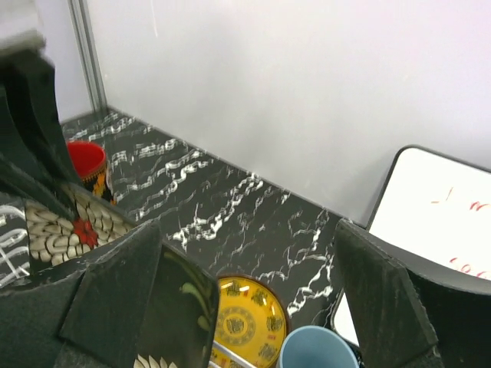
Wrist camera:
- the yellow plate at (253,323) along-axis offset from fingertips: 41 mm
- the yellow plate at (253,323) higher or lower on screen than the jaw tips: lower
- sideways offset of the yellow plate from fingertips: right 9 mm
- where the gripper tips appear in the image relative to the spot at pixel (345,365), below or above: above
